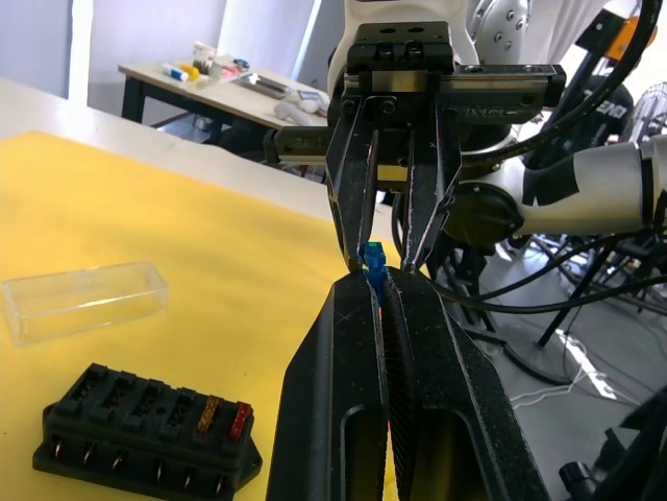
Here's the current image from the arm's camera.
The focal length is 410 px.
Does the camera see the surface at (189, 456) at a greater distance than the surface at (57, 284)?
No
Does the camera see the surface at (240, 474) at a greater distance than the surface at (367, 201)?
Yes
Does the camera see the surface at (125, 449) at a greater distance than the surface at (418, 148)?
Yes
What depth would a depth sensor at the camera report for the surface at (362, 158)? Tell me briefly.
The surface at (362, 158) sits about 128 millimetres away.
